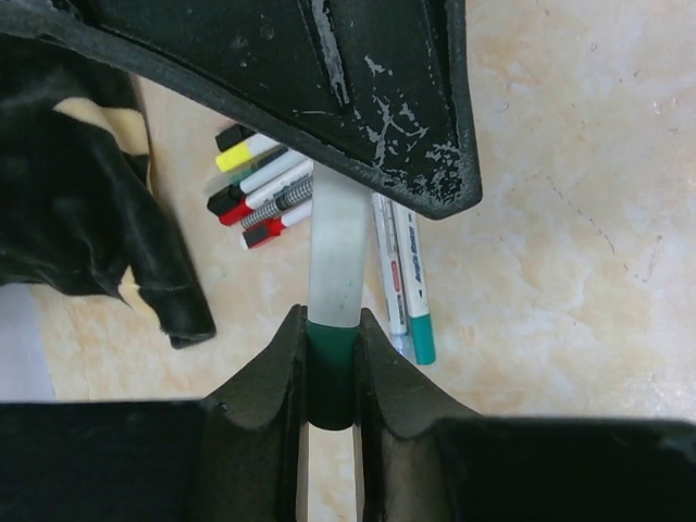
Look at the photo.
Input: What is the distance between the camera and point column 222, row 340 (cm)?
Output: 37.2 cm
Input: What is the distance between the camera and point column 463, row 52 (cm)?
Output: 8.4 cm
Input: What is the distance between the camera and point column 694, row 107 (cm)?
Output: 20.8 cm
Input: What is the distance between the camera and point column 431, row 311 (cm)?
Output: 28.3 cm
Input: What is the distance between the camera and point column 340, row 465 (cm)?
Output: 33.5 cm
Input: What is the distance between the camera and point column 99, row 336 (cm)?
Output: 45.7 cm
